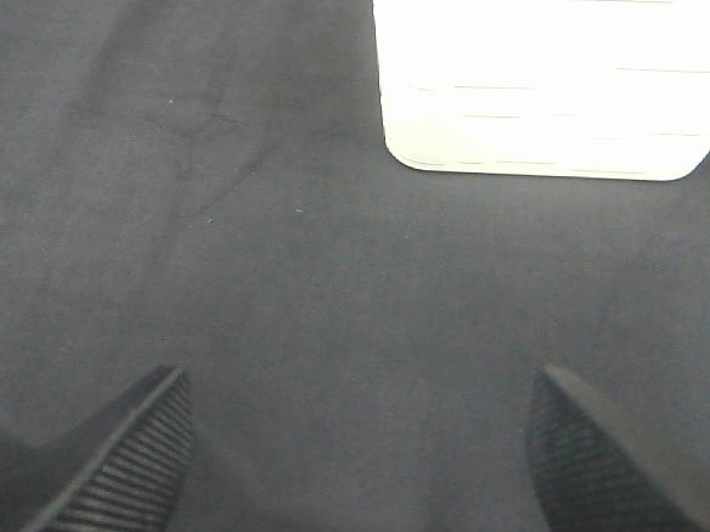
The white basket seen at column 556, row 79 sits 0.350 m from the camera.
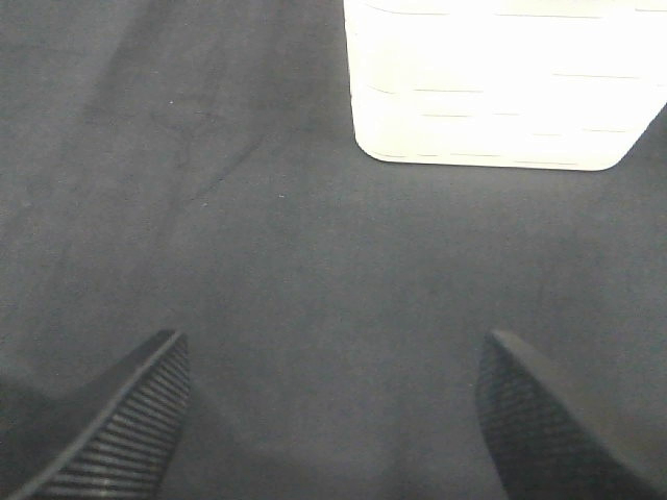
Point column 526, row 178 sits 0.428 m from the camera.
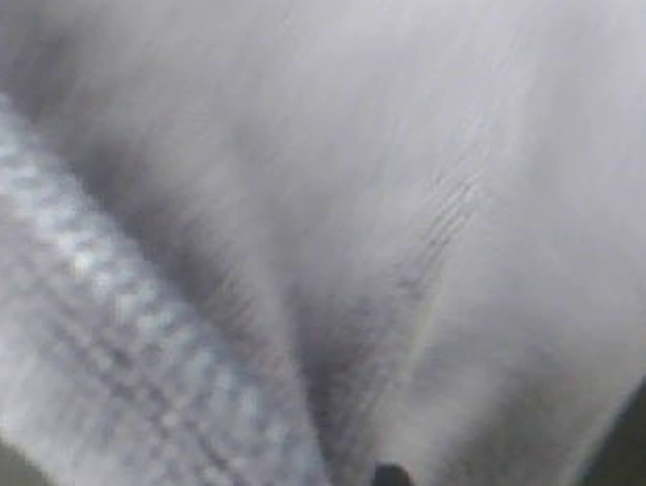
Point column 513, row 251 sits 0.264 m from the camera.
